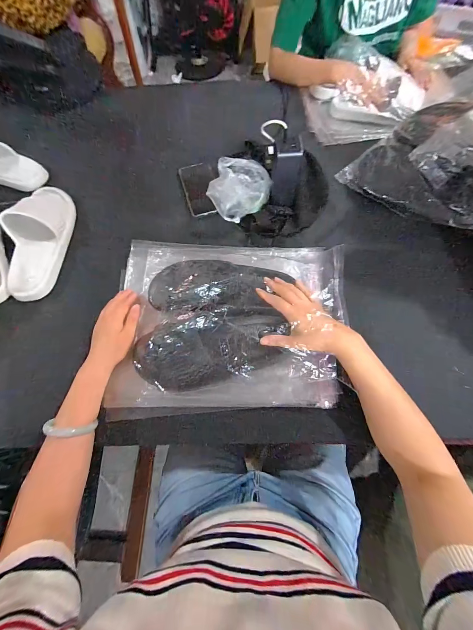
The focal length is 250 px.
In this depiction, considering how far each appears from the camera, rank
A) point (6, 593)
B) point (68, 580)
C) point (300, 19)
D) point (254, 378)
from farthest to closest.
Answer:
point (300, 19) > point (254, 378) > point (68, 580) > point (6, 593)

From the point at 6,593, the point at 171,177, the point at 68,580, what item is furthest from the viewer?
the point at 171,177

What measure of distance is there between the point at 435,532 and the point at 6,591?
0.443 m

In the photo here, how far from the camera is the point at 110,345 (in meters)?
0.414

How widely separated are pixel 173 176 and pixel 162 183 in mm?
58

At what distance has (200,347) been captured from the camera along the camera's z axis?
418mm

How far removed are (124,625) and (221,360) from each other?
291mm

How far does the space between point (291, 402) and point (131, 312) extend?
31.0 centimetres

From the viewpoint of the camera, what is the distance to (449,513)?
0.933 ft

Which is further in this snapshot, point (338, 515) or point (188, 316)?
point (338, 515)

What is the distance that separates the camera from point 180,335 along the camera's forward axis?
1.337 ft

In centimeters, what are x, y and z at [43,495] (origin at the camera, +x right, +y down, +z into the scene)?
(-25.9, 24.2, 33.4)

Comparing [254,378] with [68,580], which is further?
[254,378]

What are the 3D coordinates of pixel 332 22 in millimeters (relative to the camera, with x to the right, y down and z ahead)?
(278, -849, 722)

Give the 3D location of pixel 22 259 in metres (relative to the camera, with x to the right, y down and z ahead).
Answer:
(-0.449, -0.117, 0.520)

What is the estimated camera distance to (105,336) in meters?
0.419

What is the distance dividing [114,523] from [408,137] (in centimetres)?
152.9

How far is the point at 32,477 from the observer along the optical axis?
340 mm

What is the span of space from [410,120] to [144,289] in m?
0.675

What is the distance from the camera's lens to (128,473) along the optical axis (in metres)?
1.049

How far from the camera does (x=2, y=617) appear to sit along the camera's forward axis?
0.715ft

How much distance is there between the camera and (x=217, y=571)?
0.886 ft

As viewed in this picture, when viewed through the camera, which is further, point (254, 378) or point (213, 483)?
point (213, 483)
